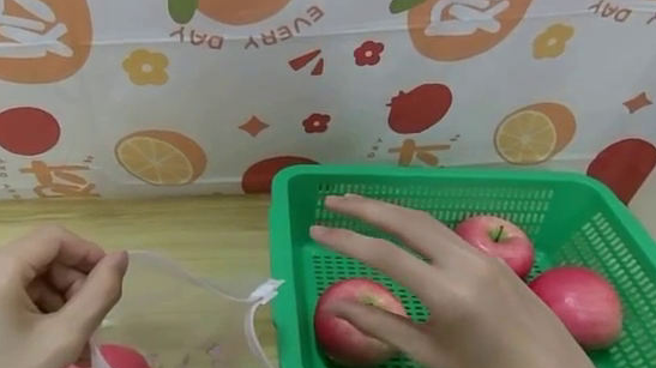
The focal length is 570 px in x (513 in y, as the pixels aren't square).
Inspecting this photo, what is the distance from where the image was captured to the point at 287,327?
43.6 centimetres

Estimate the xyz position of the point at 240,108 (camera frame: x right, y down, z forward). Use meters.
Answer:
(-0.090, -0.086, 0.568)

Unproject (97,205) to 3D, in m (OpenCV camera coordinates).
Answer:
(-0.267, 0.029, 0.637)

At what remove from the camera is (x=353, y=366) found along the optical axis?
20.75 inches

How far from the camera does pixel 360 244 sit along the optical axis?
31.7 cm

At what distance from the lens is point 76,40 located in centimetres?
46.5

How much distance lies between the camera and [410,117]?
643 millimetres

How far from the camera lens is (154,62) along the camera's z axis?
0.497 meters

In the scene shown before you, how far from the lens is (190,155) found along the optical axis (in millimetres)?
607

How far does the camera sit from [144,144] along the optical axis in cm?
58.3

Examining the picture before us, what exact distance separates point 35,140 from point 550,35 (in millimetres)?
545

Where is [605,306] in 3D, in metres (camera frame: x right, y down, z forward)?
(0.239, 0.116, 0.546)

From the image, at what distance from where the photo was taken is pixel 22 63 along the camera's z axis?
470 mm
